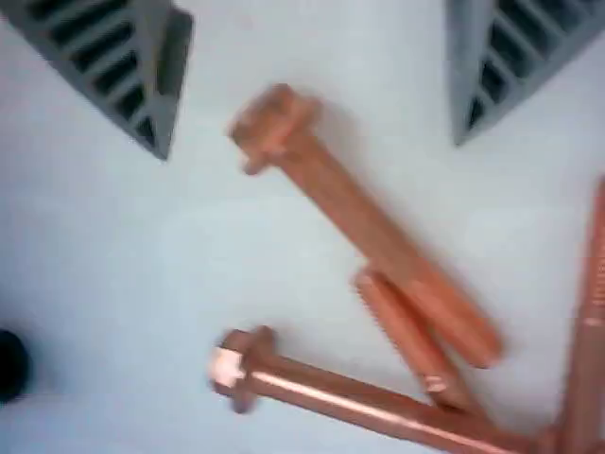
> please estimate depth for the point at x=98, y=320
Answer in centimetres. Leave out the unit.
17.3
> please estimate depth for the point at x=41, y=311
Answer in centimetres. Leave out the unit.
17.5
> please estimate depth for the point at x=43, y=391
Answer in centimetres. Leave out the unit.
16.8
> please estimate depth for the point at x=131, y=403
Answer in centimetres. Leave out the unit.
16.6
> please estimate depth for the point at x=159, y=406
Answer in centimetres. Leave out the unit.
16.5
